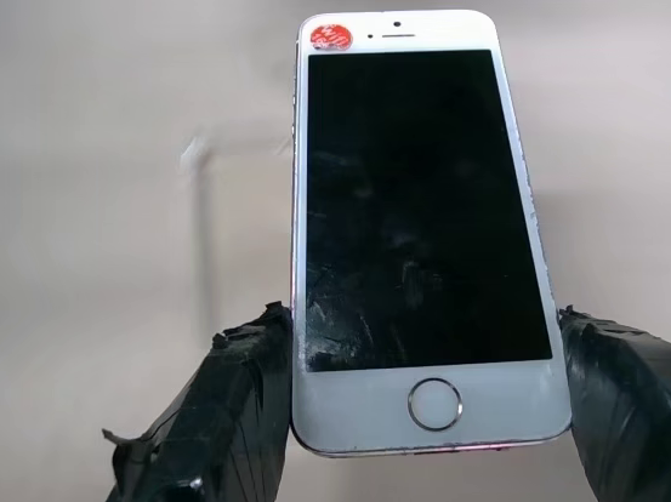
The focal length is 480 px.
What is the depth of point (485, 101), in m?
0.123
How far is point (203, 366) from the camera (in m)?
0.075
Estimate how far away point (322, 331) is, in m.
0.097
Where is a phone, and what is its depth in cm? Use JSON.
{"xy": [428, 346], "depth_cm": 9.6}
